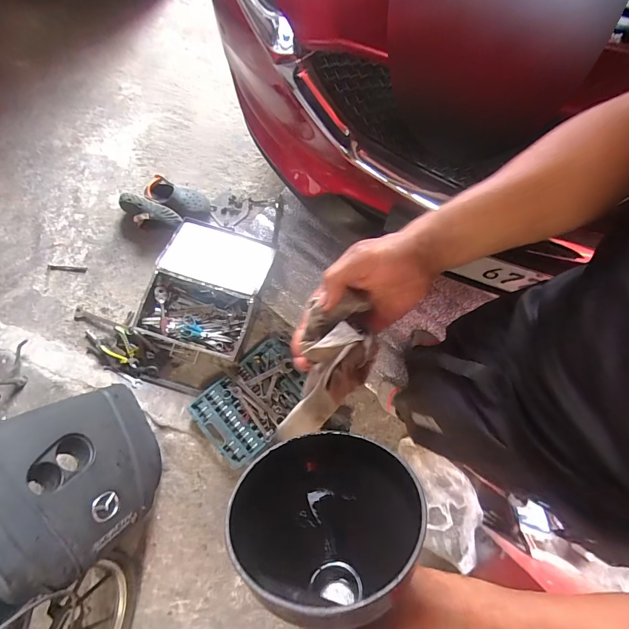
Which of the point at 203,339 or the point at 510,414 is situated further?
the point at 203,339

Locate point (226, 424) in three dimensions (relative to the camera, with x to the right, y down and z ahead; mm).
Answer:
(-303, 379, 1225)

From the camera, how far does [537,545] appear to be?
3.594ft

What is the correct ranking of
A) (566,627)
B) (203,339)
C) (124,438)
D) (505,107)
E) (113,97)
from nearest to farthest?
(566,627) < (505,107) < (124,438) < (203,339) < (113,97)

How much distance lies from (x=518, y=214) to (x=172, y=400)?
124.3 cm

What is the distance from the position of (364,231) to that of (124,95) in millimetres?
1248

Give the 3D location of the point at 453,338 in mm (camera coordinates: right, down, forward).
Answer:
(329, 57, 838)

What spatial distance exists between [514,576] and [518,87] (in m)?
1.230

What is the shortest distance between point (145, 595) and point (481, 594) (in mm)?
1303

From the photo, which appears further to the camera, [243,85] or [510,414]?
[243,85]

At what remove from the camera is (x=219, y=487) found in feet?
3.979

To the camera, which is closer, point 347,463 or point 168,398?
point 347,463

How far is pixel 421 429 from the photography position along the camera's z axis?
2.608ft

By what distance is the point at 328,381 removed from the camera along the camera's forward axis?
307mm

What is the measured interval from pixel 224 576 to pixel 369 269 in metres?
1.283

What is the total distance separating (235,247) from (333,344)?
1171 millimetres

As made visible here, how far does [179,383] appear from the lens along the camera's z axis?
1.293 meters

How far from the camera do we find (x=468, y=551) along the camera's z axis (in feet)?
3.433

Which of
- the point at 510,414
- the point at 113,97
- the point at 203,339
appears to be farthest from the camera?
the point at 113,97

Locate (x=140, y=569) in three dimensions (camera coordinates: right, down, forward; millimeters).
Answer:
(-563, 828, 1158)

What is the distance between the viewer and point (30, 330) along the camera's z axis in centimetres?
134.2

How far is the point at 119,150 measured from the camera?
56.61 inches

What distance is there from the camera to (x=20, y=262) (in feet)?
4.534
